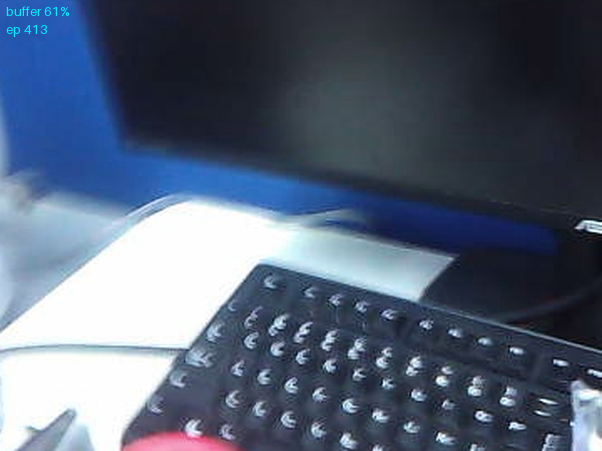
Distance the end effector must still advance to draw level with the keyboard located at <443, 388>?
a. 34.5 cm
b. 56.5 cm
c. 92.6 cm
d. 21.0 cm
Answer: d.
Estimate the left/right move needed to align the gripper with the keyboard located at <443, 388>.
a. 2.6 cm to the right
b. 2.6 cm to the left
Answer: a.
